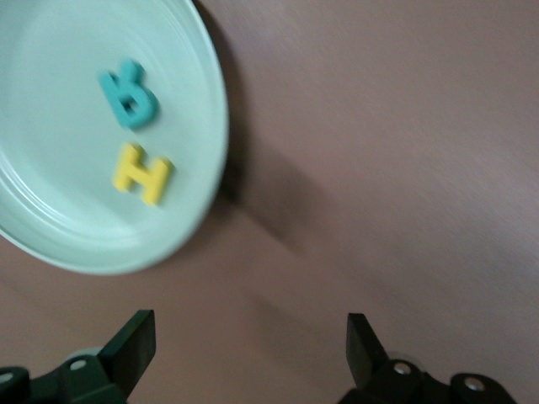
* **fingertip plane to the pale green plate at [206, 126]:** 3.2 cm
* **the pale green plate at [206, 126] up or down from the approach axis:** Up
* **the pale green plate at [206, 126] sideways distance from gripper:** Left 2.7 cm
